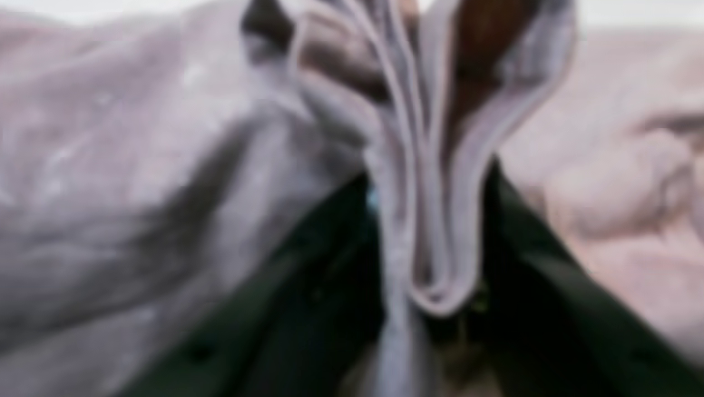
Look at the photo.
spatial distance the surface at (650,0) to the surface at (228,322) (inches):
10
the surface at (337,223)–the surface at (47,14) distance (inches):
6
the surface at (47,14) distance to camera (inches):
7
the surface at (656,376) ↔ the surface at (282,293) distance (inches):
2
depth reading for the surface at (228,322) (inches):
3
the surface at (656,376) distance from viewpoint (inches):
2
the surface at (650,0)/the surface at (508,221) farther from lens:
surface at (650,0)
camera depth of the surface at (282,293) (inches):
3
